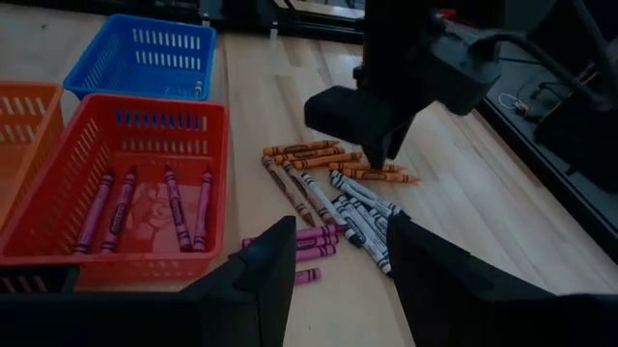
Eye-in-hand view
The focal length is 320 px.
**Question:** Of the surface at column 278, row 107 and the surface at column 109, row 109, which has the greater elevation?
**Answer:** surface at column 109, row 109

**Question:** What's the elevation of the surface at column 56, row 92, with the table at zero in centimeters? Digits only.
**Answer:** 5.7

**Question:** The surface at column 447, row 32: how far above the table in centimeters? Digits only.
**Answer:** 14.8

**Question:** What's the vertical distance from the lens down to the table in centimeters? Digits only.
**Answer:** 22.9

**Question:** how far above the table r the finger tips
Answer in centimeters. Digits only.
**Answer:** 14.1

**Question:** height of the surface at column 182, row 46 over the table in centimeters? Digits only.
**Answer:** 3.2

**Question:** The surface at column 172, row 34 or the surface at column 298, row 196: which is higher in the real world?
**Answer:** surface at column 172, row 34

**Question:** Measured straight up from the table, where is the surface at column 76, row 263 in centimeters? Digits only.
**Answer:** 5.3

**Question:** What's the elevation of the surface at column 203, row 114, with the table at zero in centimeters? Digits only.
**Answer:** 4.8

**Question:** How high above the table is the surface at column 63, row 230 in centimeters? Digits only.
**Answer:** 2.0

